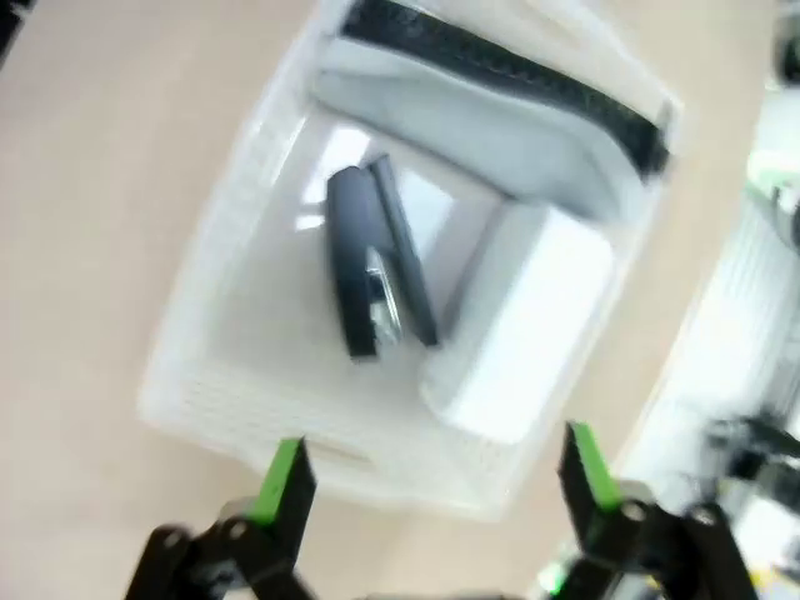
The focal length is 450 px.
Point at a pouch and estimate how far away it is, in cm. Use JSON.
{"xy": [500, 101], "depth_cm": 18.1}
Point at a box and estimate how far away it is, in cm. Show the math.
Position in the image: (525, 319)
Edge pixels: (461, 429), (574, 220)
Size in the image = sqrt((574 - 461)^2 + (429 - 220)^2) = 238 px
Physical size ≈ 12.9 cm
Depth = focal length * physical size / size in the image = 450 * 12.9 / 238 = 24.4 cm
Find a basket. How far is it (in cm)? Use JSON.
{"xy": [239, 400], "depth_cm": 25.5}
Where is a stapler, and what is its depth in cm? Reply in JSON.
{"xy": [369, 263], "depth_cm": 25.0}
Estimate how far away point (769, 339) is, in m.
0.618
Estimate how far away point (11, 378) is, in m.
0.231
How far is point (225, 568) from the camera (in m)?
0.092
